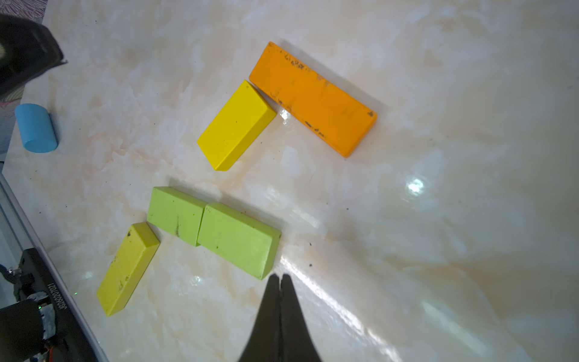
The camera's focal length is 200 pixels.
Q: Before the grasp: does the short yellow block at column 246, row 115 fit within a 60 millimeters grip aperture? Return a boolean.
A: true
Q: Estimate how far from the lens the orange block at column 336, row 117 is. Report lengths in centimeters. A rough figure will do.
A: 12 centimeters
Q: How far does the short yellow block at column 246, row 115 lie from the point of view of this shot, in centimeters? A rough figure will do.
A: 14 centimeters
